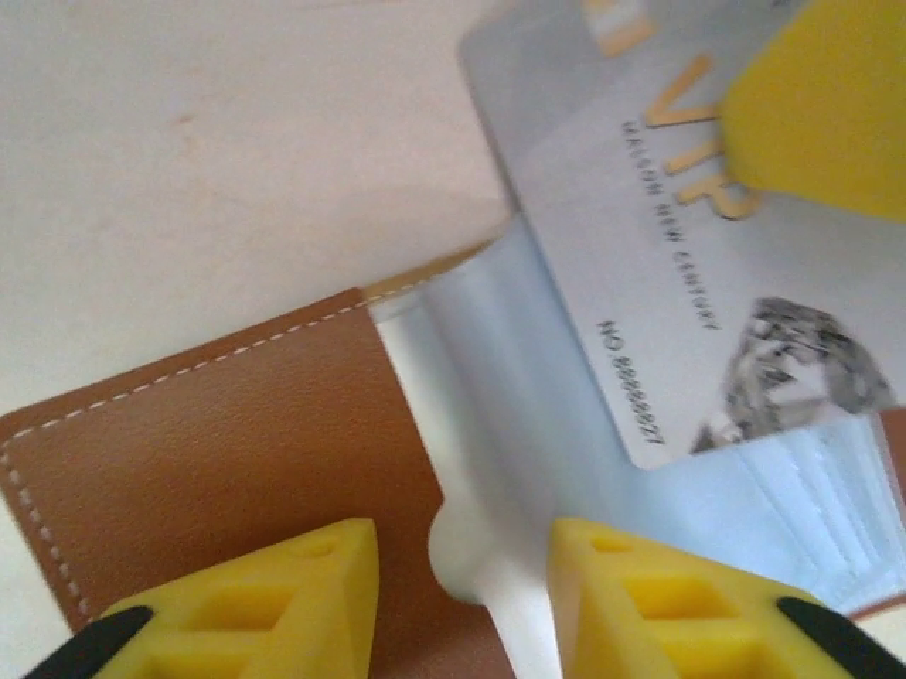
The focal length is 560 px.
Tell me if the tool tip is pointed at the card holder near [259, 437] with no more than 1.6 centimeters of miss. no
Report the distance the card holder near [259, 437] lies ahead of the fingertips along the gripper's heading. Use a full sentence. Only counting the approach direction, the card holder near [259, 437] is forward of the fingertip plane by 12 millimeters.
